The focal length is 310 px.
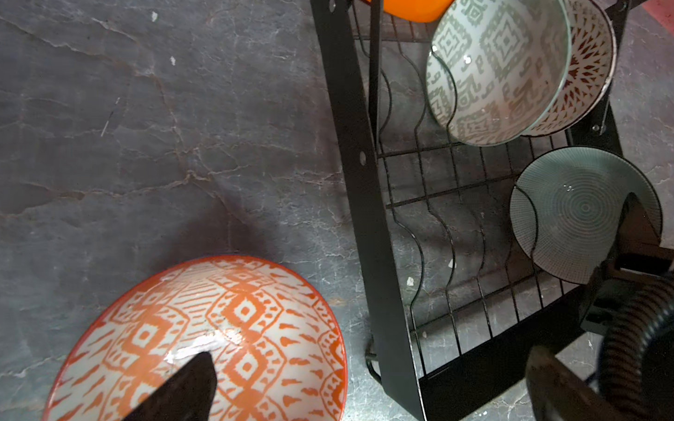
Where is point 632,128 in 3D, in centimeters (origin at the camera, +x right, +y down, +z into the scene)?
(44.3, -11.4, 41.6)

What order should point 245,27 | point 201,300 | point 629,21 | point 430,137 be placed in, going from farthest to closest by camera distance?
point 629,21, point 430,137, point 245,27, point 201,300

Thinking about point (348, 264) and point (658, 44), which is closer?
point (348, 264)

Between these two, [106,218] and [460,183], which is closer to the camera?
[106,218]

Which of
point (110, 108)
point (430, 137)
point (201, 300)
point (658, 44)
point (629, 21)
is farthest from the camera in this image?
point (658, 44)

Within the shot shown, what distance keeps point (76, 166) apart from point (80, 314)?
0.256 ft

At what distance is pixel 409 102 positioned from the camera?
0.917 feet

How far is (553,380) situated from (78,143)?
0.25 metres

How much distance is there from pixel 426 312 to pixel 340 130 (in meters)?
0.16

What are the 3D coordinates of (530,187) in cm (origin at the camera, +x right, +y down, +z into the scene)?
(18.9, -2.0, 28.5)

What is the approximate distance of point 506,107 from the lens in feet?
0.84

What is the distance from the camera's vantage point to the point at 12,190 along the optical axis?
0.19 m

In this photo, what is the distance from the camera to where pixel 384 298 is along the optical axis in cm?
19.8

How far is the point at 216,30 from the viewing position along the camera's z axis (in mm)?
227

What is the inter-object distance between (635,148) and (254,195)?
538 millimetres

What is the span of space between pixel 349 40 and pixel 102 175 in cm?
16.4

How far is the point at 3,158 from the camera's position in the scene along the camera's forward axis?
0.19 metres

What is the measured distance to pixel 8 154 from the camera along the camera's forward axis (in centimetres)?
18.7

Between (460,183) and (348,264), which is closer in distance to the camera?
(348,264)

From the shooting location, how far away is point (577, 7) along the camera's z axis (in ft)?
0.74

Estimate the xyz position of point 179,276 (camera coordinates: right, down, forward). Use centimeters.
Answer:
(-6.9, 2.7, 15.0)

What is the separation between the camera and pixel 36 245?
0.19m

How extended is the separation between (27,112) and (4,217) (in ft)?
0.18
